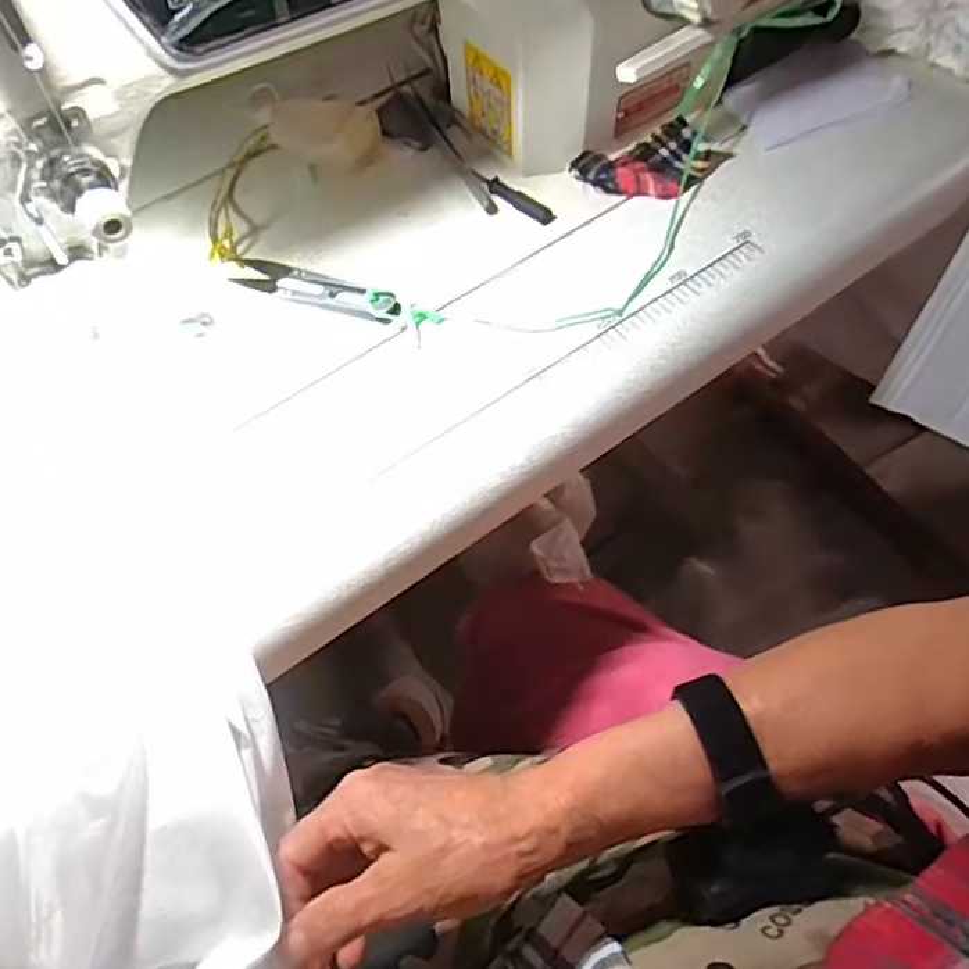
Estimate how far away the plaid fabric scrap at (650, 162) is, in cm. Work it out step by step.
Edges: (569, 171), (731, 153)
True size ≈ 9.6 cm
Size in pixels = √((731 - 569)² + (171 - 153)²) = 163 px
Focal length ≈ 780 px
Depth = focal length · true size / size in pixels = 780 · 9.6 / 163 = 45.9 cm
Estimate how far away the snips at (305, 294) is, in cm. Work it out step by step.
Edges: (229, 263), (401, 305)
True size ≈ 9.7 cm
Size in pixels = √((401 - 229)² + (305 - 263)²) = 177 px
Depth = focal length · true size / size in pixels = 780 · 9.7 / 177 = 42.7 cm
